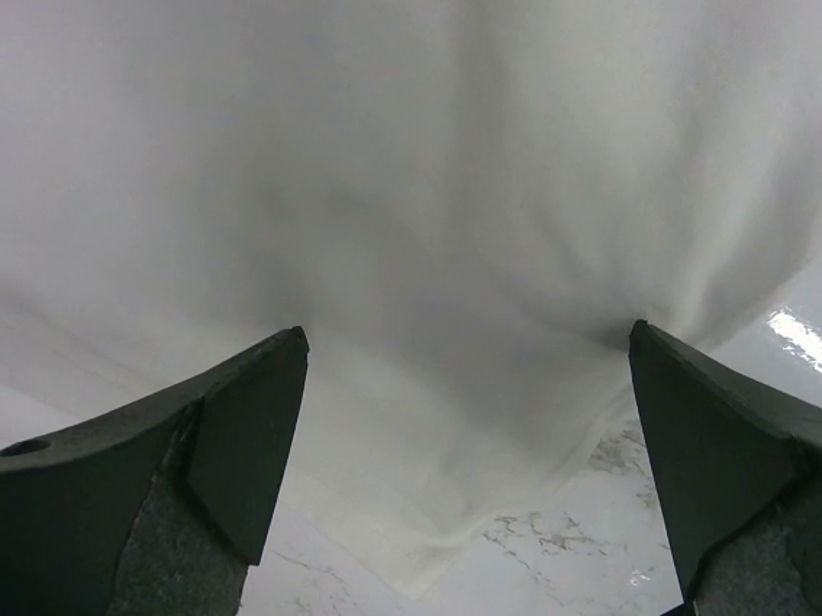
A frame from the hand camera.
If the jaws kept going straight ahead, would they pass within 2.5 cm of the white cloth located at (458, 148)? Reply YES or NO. NO
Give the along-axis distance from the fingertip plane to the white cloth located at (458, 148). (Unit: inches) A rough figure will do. 1 in
